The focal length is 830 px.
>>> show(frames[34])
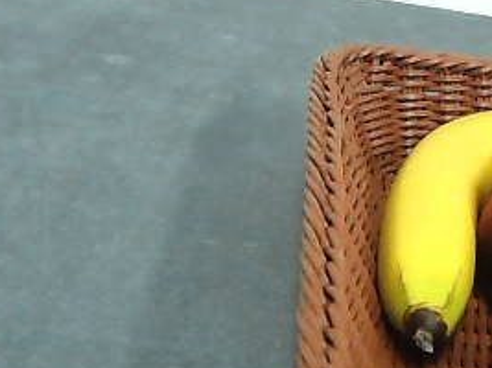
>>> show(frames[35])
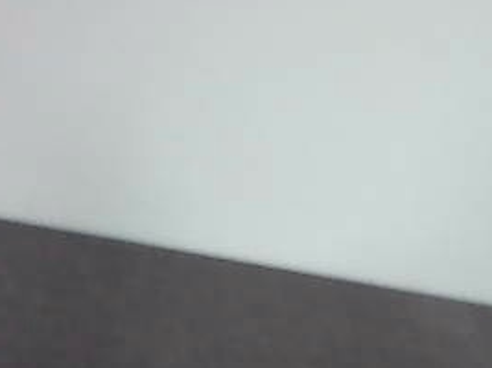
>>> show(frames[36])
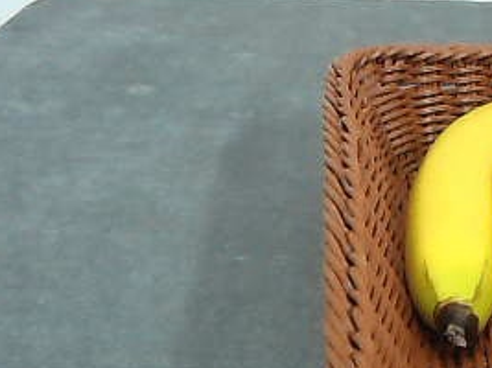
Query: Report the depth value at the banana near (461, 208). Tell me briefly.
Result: Roughly 30.7 cm.
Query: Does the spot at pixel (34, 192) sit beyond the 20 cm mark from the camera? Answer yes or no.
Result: yes
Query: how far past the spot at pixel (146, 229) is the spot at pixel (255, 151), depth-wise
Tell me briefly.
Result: by 7.0 cm
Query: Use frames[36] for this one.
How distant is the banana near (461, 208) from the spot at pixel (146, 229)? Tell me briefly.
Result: About 16.2 cm apart.
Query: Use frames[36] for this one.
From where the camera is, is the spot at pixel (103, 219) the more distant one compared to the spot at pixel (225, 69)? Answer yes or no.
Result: no
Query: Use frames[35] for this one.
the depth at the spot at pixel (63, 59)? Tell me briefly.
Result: 73.3 cm or so.
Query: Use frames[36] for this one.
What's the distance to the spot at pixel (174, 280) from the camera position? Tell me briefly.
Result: Somewhere near 36.8 cm.
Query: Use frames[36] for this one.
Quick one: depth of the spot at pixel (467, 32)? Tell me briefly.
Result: 64.7 cm, roughly.
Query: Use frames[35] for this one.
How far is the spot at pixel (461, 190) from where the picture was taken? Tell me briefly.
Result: Somewhere near 82.4 cm.
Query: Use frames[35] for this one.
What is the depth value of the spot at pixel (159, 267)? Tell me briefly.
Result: Maybe 79.2 cm.
